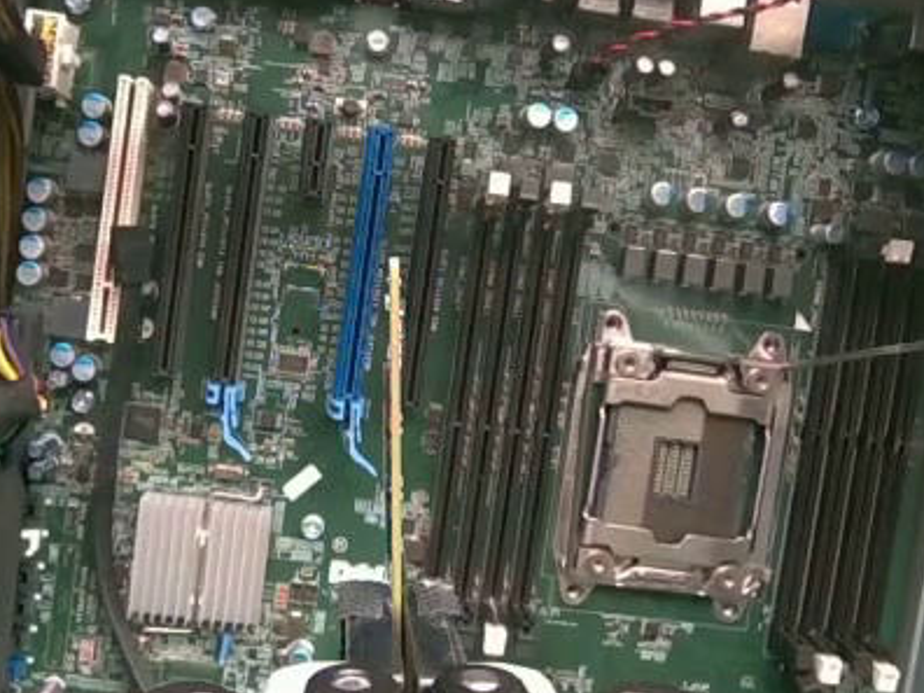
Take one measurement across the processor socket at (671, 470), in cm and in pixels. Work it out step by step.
True span ≈ 8.2 cm
Edges: (656, 588), (687, 352)
Apparent span = sqrt((687 - 656)^2 + (588 - 352)^2) = 238 px
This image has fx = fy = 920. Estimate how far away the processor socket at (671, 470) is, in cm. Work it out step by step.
Distance = focal length * true span / apparent span = 920 * 8.2 / 238 = 31.7 cm
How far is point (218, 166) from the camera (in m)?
0.31
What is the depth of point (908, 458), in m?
0.32
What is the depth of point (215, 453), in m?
0.31
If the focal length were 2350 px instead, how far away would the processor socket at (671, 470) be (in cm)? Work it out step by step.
Distance = focal length * true span / apparent span = 2350 * 8.2 / 238 = 81.0 cm
